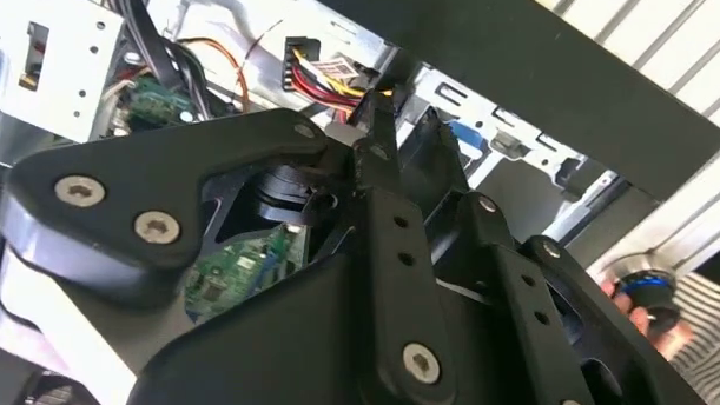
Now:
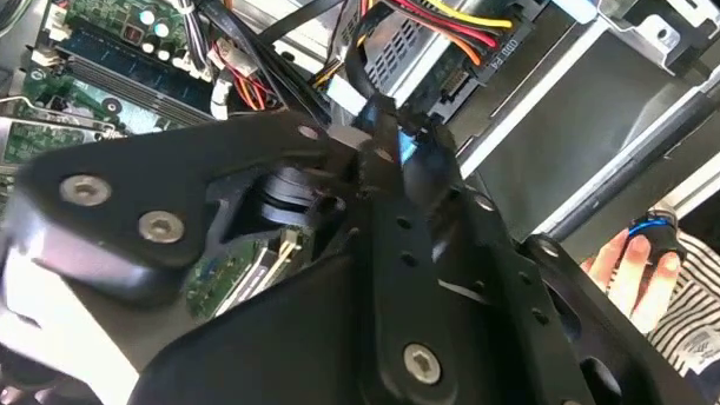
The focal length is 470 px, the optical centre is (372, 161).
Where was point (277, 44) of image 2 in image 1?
hidden
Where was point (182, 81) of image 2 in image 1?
hidden
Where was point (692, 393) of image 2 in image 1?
on the gripper
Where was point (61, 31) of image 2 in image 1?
[123, 130]
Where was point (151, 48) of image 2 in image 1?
hidden
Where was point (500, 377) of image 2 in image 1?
on the gripper
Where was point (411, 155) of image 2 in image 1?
hidden
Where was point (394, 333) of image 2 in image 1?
on the gripper
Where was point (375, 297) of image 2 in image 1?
on the gripper
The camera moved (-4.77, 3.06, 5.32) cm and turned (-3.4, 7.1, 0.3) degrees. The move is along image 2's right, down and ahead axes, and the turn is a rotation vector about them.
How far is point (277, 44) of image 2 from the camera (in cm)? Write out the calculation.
Match in image 1: hidden, so can't triangulate
Depth by eye ≈ 30.1 cm
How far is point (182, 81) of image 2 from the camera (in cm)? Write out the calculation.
Match in image 1: hidden, so can't triangulate
Depth by eye ≈ 28.0 cm
